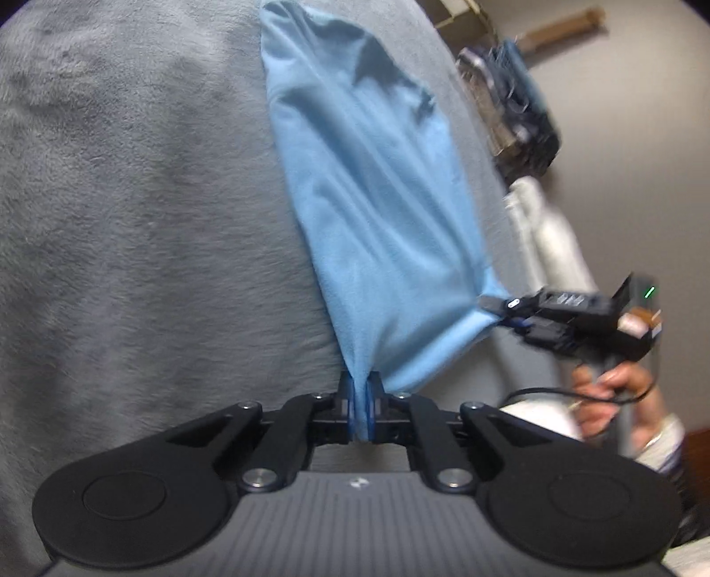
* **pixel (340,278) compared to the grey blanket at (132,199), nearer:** the grey blanket at (132,199)
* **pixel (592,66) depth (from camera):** 105.8 cm
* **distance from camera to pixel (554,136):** 48.4 cm
